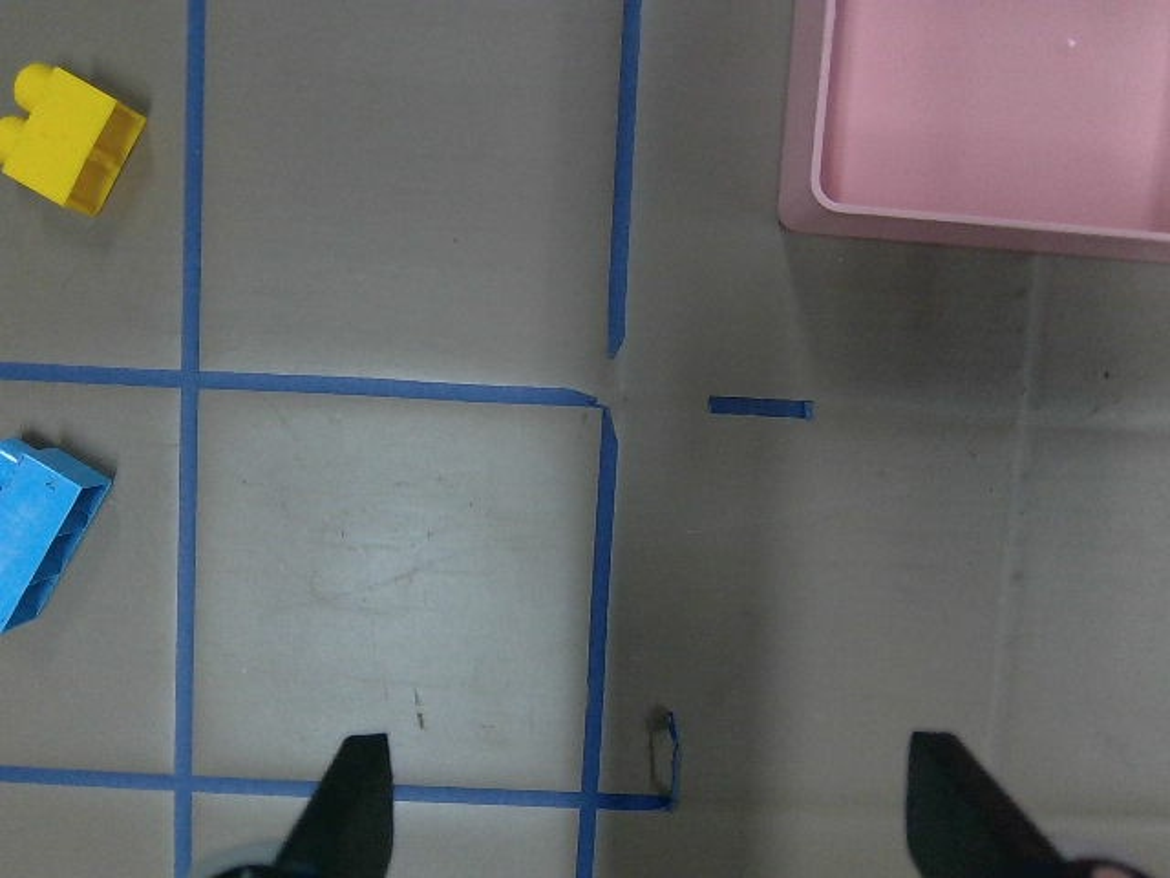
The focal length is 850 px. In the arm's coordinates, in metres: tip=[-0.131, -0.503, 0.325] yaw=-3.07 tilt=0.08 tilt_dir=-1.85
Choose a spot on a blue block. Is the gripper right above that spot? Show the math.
Blue block: pixel (42, 531)
Where the gripper would land: (600, 522)
Offset right in the picture ≈ -0.298 m
Offset up in the picture ≈ 0.005 m
Picture right, in the arm's axes = (cos(yaw), sin(yaw)) = (cos(-3.07), sin(-3.07)) = (-0.997, -0.072)
Picture up, in the arm's axes = (-sin(yaw), cos(yaw)) = (0.072, -0.997)
Move = offset right × picture right + offset up × picture up = -0.298 × (-0.997, -0.072) + 0.005 × (0.072, -0.997) = (0.297, 0.016) m
New position = tip + move = (-0.131, -0.503) + (0.297, 0.016) = (0.166, -0.487) m
Distance to move = √(0.297² + 0.016²) = 0.297 m
Lined up (within 0.02 m)? 0.297 ≥ 0.02, so no
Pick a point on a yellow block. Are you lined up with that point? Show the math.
Yellow block: pixel (72, 138)
Where the gripper would land: (600, 522)
Offset right in the picture ≈ -0.272 m
Offset up in the picture ≈ 0.211 m
Picture right, in the arm's axes = (cos(yaw), sin(yaw)) = (cos(-3.07), sin(-3.07)) = (-0.997, -0.072)
Picture up, in the arm's axes = (-sin(yaw), cos(yaw)) = (0.072, -0.997)
Move = offset right × picture right + offset up × picture up = -0.272 × (-0.997, -0.072) + 0.211 × (0.072, -0.997) = (0.286, -0.191) m
New position = tip + move = (-0.131, -0.503) + (0.286, -0.191) = (0.155, -0.694) m
Distance to move = √(0.286² + (-0.191)²) = 0.344 m
Lined up (within 0.02 m)? 0.344 ≥ 0.02, so no
